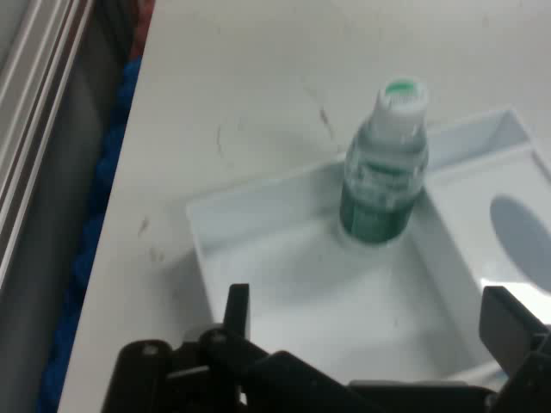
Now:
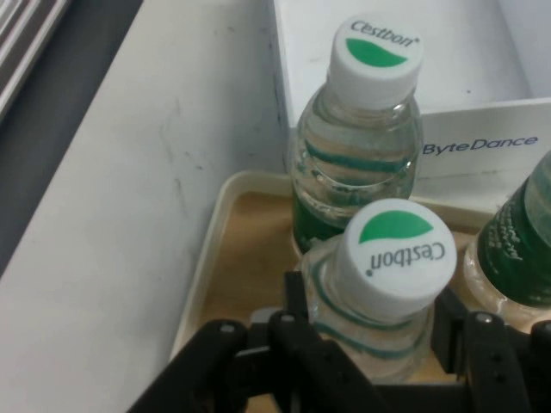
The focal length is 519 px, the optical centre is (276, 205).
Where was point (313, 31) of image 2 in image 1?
[261, 287]
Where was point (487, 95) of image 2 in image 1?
[423, 325]
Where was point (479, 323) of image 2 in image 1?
on the gripper
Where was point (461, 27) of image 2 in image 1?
[386, 257]
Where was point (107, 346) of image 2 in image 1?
out of view
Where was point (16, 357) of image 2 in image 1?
out of view
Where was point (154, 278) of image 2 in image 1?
out of view
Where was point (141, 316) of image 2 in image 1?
out of view
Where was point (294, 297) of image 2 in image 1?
on the gripper
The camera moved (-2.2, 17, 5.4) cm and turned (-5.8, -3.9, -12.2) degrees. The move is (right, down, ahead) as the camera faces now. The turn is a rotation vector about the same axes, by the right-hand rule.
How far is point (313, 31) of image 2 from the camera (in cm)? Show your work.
Match in image 1: (261, 287)
Lens distortion: small
Corrected for the turn = (261, 287) rotated by (5.8, 3.9, 12.2) degrees = (285, 233)
Parallax in y = 233 - 31 = 202 px
Pixels from centre = 233 - 205 = 28 px
Depth = (focal length * move down - pixels from centre * move ahead) / parallax = (519 * 17 - 28 * 5.4) / 202 = (8823 - 151.2) / 202 = 8671.8 / 202 = 42.9 cm
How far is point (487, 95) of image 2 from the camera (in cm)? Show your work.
Match in image 1: (423, 325)
Lens distortion: small
Corrected for the turn = (423, 325) rotated by (5.8, 3.9, 12.2) degrees = (435, 305)
Parallax in y = 305 - 95 = 210 px
Pixels from centre = 305 - 205 = 100 px
Depth = (focal length * move down - pixels from centre * move ahead) / parallax = (519 * 17 - 100 * 5.4) / 210 = (8823 - 540) / 210 = 8283 / 210 = 39.4 cm
